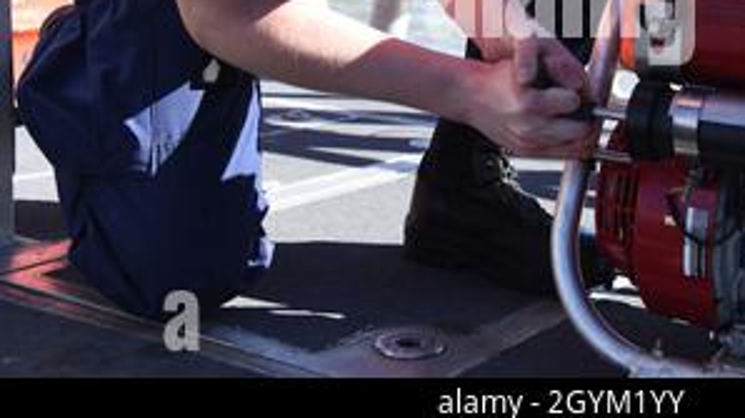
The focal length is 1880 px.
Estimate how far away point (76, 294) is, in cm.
183.9
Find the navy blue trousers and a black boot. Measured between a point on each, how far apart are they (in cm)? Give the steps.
Navy blue trousers: pixel (198, 123), depth ~ 184.1 cm
Black boot: pixel (483, 216), depth ~ 195.3 cm
Difference across the image ~ 29.2 cm
Depth difference = 195.3 - 184.1 = 11.2 cm
Distance = sqrt(difference across the image**2 + depth difference**2) = sqrt(29.2**2 + 11.2**2) = 31.3 cm
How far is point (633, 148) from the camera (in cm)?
155.1
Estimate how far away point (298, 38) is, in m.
1.621
